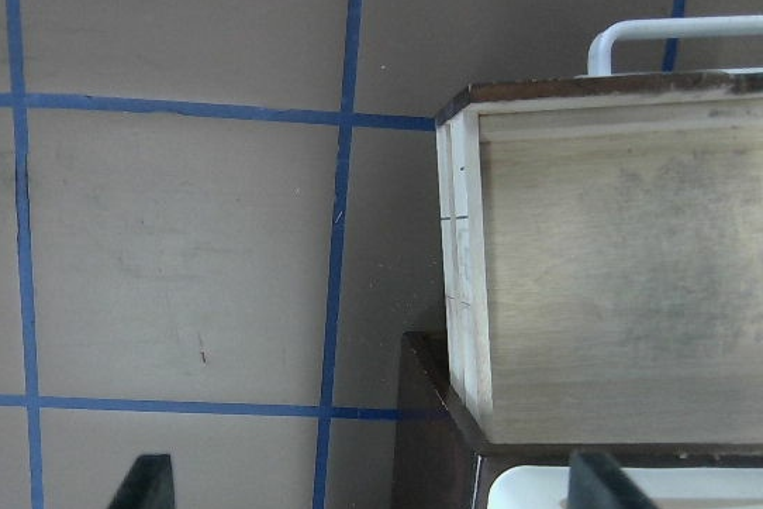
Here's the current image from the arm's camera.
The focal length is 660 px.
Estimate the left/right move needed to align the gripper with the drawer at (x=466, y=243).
Right: 6.2 cm.
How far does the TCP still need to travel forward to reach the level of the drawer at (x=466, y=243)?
~21.2 cm.
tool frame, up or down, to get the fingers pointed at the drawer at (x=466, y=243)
Up.
